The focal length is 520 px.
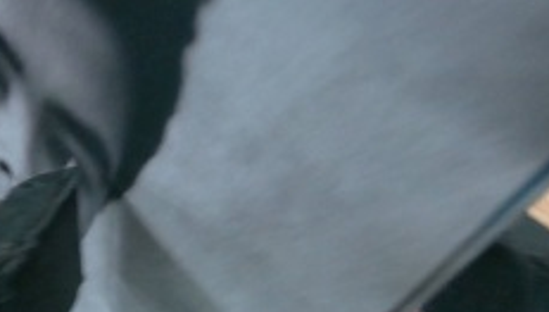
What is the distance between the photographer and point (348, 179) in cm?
7.7

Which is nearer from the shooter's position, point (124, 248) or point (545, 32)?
point (545, 32)

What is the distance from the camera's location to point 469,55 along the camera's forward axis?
0.07 m

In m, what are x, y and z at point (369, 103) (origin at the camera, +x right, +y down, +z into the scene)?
(0.013, -0.007, 0.073)

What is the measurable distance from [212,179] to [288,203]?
0.01 metres

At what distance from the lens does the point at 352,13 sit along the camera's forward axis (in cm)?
7.0

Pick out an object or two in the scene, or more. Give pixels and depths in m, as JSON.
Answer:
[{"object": "portrait cover", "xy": [317, 122], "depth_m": 0.078}]

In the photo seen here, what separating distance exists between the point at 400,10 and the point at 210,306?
0.06m

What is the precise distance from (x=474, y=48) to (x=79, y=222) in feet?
0.25

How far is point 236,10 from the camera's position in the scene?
79 mm

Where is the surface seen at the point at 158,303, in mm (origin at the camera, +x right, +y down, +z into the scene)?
(-24, 31, 105)

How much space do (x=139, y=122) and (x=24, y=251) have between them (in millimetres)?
35

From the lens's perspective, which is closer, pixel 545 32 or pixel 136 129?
pixel 545 32

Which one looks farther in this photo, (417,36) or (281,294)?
(281,294)

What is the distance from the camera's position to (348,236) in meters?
0.08

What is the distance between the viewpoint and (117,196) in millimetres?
96

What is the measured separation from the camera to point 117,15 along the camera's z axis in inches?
3.62

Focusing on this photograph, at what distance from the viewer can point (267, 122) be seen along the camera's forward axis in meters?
0.08
